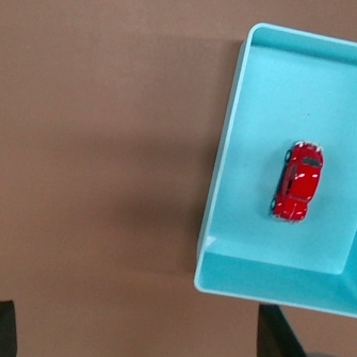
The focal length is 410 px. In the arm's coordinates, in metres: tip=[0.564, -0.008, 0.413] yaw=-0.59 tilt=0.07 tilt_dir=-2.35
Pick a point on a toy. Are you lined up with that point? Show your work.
Toy: pixel (298, 180)
Where the gripper would land: (160, 153)
Offset right in the picture ~ 0.179 m
Offset up in the picture ~ -0.030 m
Picture right, in the arm's axes = (cos(yaw), sin(yaw)) = (cos(-0.59), sin(-0.59)) = (0.831, -0.556)
Picture up, in the arm's axes = (-sin(yaw), cos(yaw)) = (0.556, 0.831)
Move = offset right * picture right + offset up * picture up = 0.179 * (0.831, -0.556) + (-0.030) * (0.556, 0.831) = (0.132, -0.124) m
Goal = tip + move = (0.564, -0.008) + (0.132, -0.124) = (0.696, -0.132) m
Length of the move = sqrt(0.132**2 + (-0.124)**2) = 0.181 m
Lined up (within 0.02 m)? 0.181 >= 0.02, so no
